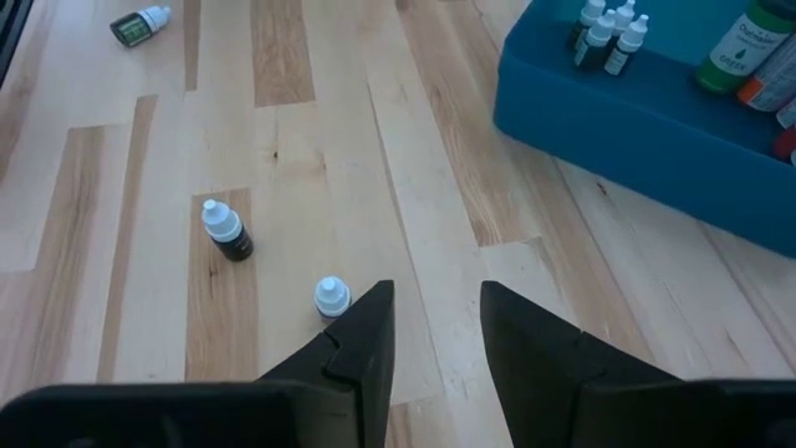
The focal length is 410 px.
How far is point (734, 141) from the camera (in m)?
0.315
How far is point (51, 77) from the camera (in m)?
0.313
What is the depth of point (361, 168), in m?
0.285
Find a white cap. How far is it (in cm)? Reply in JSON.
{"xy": [332, 294], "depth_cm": 19.4}
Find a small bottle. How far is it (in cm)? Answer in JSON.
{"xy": [225, 228], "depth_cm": 21.7}
